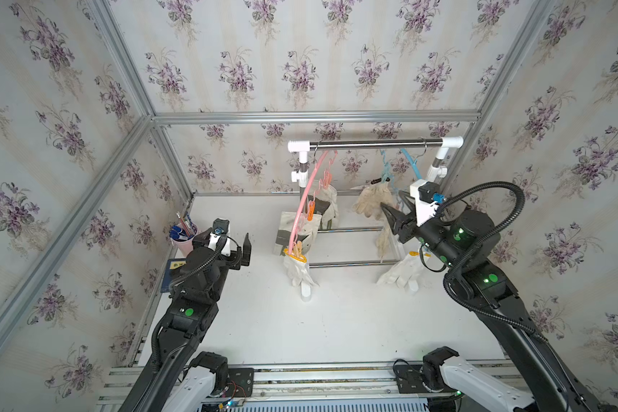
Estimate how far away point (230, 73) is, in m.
0.876
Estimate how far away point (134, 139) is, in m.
0.837
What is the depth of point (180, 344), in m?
0.473
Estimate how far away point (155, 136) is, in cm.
99.2
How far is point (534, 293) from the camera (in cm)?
78.4
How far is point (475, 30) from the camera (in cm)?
79.9
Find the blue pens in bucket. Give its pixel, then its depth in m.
(185, 230), 0.983 m
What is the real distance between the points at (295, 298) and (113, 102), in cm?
83.6
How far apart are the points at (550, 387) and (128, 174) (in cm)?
113.7
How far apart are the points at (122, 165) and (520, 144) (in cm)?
121.9
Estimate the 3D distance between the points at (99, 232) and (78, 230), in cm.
13.1
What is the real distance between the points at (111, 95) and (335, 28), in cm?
70.0
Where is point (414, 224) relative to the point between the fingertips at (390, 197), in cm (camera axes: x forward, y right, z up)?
-8.5, 2.2, -6.3
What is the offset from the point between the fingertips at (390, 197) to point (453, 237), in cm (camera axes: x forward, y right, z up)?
-14.9, 6.8, -8.4
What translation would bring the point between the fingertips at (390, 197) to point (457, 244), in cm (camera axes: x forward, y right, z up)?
-14.9, 7.4, -9.8
